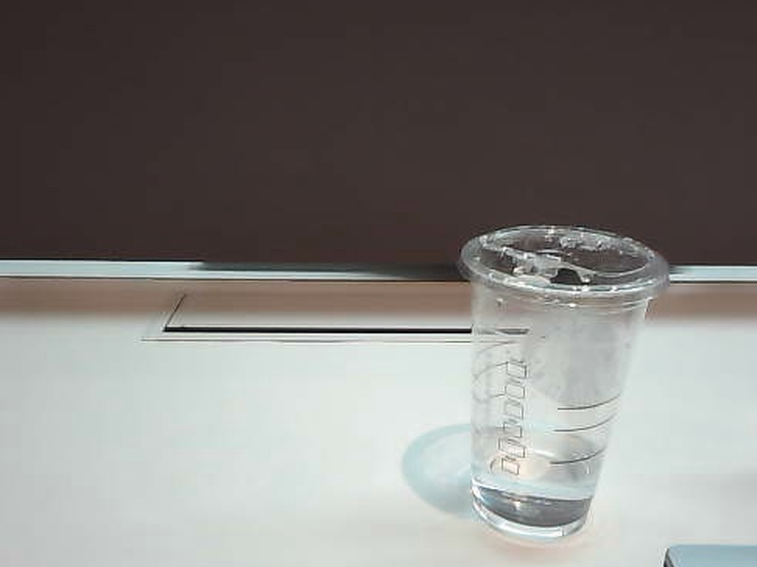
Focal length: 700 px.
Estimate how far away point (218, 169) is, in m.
0.660
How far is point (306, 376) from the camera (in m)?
0.545
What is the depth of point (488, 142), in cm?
66.6
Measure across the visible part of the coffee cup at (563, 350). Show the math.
True span ≈ 16.2 cm
Opposite edges: (563, 226), (563, 535)
Span in pixels = 535 - 226 = 309 px
